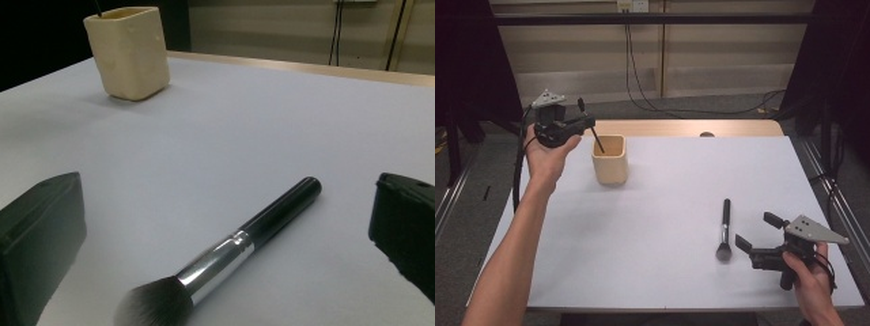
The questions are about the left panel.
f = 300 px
Along the optical axis, the spot at column 253, row 169 lies beyond the spot at column 249, row 270 by 8 cm.
The spot at column 27, row 199 is at a depth of 7 cm.
From the viewpoint of this photo, the spot at column 318, row 105 is 35 cm away.
The 3D distance between the cup near column 130, row 51 and the brush near column 252, row 235 comes to 29 cm.
The distance separating the spot at column 249, row 270 and the spot at column 97, row 311 is roughly 9 cm.
